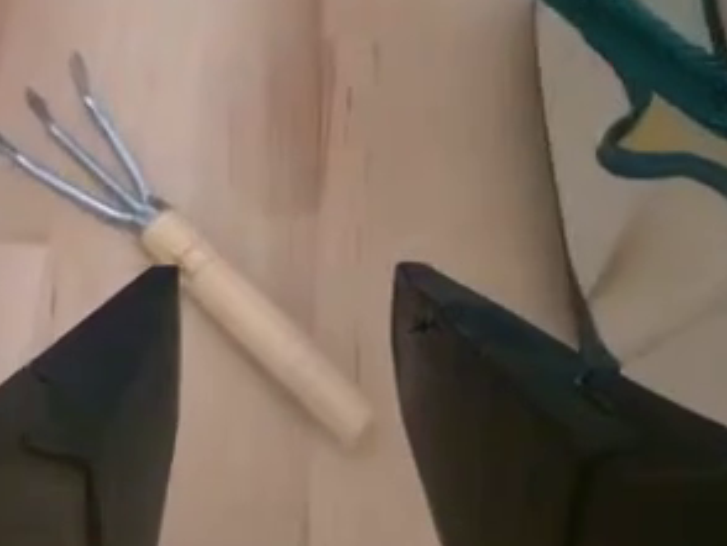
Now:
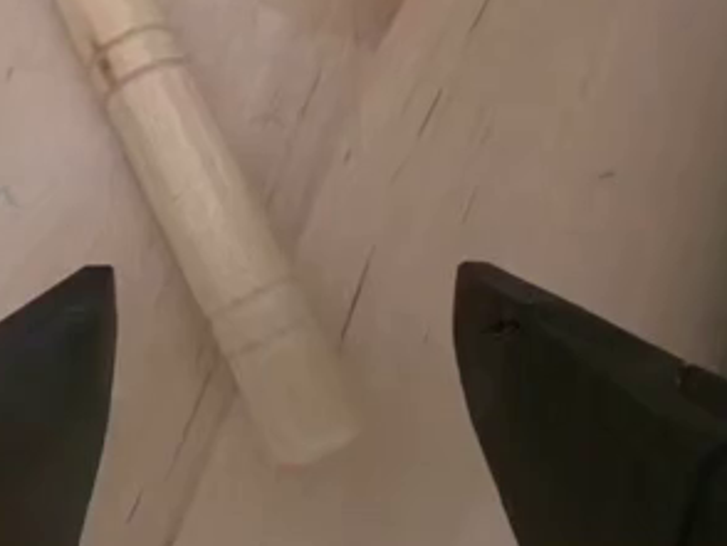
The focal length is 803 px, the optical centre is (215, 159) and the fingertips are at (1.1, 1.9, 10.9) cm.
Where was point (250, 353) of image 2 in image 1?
[307, 391]
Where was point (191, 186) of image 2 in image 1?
[247, 314]
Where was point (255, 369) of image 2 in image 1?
[313, 395]
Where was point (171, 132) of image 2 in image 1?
[228, 291]
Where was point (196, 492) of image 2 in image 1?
[306, 483]
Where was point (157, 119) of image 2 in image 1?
[218, 288]
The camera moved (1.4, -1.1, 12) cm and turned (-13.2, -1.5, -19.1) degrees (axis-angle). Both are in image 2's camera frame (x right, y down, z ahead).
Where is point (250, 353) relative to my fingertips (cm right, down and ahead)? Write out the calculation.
Same point in image 1: (307, 391)
Lens distortion: small
Without the rotation = (307, 391) rotated by (13.2, 1.5, 19.1) degrees = (276, 223)
Parallax in y = 223 - 353 = -130 px
Pixels from centre = 223 - 159 = 64 px
Depth = (focal length · move down - pixels from centre · move ahead) / parallax = (803 · (-1.1) - 64 · 12) / (-130) = (-883.3 - 768) / (-130) = -1651.3 / (-130) = 12.7 cm
Right of the camera = (x - centre x) · depth / focal length = (250 - 215) · 12.7 / 803 = 0.6 cm
Down from the camera = (y - centre y) · depth / focal length = (353 - 159) · 12.7 / 803 = 3.1 cm
From the fingertips = (right, down, depth) - fingertips = (0.6, 3.1, 12.7) - (1.1, 1.9, 10.9) = (-0.5, 1.2, 1.8) cm
Between the fingers? maybe
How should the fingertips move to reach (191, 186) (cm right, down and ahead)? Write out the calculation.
Same point in image 1: (247, 314)
Lens distortion: small
Without the rotation = (247, 314) rotated by (13.2, 1.5, 19.1) degrees = (246, 136)
Parallax in x = 246 - 191 = 55 px
Pixels from centre = 246 - 215 = 31 px
Depth = (focal length · move right - pixels from centre · move ahead) / parallax = (803 · 1.4 - 31 · 12) / 55 = (1124.2 - 372) / 55 = 752.2 / 55 = 13.7 cm
Right of the camera = (x - centre x) · depth / focal length = (191 - 215) · 13.7 / 803 = -0.4 cm
Down from the camera = (y - centre y) · depth / focal length = (186 - 159) · 13.7 / 803 = 0.5 cm
From the fingertips = (right, down, depth) - fingertips = (-0.4, 0.5, 13.7) - (1.1, 1.9, 10.9) = (-1.5, -1.4, 2.8) cm
Between the fingers? no
